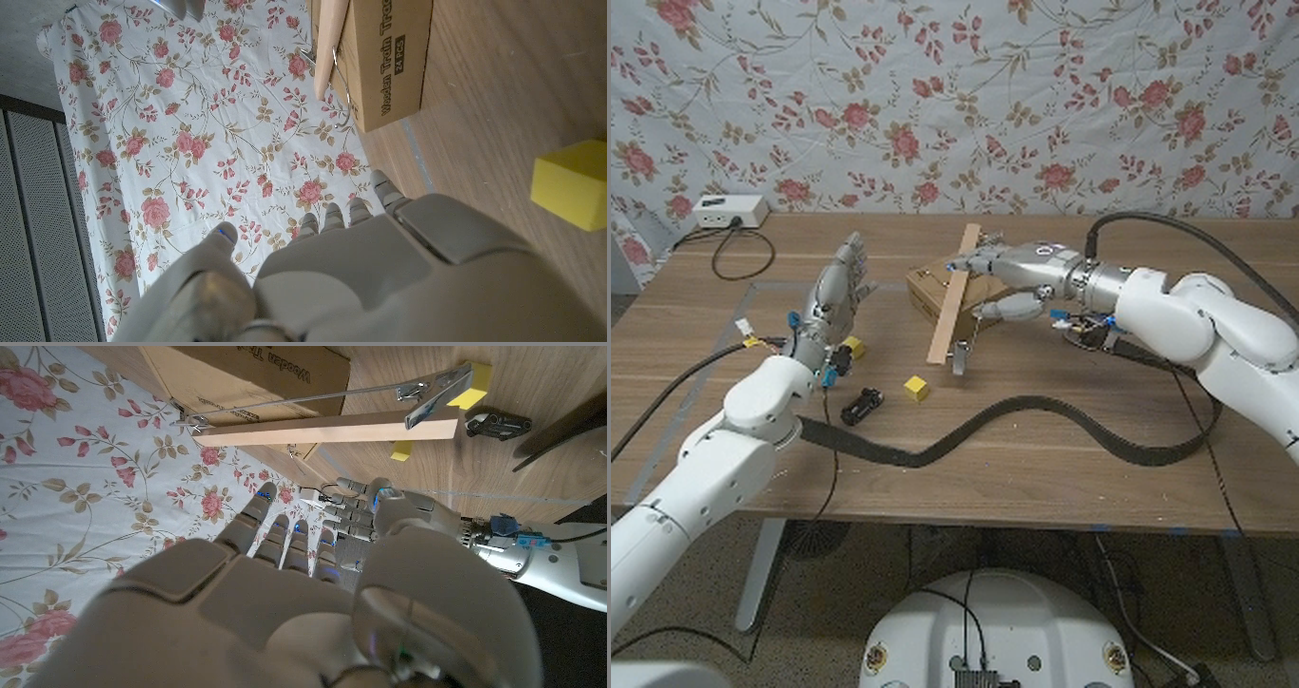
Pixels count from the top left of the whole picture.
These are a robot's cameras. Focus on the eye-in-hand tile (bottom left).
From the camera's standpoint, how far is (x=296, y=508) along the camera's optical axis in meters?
0.869

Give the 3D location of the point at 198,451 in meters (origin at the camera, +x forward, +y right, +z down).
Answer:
(0.528, -0.272, -0.166)

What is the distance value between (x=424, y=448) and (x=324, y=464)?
24.7cm

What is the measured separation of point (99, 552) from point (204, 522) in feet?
0.680

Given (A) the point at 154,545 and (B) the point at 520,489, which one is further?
(A) the point at 154,545

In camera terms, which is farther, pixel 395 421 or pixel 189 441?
pixel 189 441

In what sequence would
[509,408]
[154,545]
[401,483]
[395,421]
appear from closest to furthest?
1. [395,421]
2. [509,408]
3. [154,545]
4. [401,483]

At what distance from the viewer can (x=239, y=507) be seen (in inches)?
25.26

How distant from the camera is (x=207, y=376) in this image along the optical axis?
0.213 m

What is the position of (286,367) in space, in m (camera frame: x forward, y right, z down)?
(0.215, -0.021, -0.147)

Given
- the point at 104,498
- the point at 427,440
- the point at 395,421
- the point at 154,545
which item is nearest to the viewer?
the point at 395,421

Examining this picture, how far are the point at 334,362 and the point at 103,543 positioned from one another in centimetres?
51.0

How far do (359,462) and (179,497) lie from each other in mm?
435

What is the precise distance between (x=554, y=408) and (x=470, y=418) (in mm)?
72

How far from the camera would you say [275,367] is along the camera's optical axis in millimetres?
211

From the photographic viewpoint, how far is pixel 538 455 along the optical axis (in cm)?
29.1

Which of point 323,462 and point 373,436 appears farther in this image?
point 323,462

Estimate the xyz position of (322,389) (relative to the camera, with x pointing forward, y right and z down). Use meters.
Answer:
(0.224, 0.016, -0.132)

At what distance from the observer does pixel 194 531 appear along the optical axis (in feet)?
1.796

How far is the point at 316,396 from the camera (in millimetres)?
208

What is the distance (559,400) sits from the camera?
219mm

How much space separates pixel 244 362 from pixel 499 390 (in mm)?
267

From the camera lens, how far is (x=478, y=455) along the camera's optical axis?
0.343 m
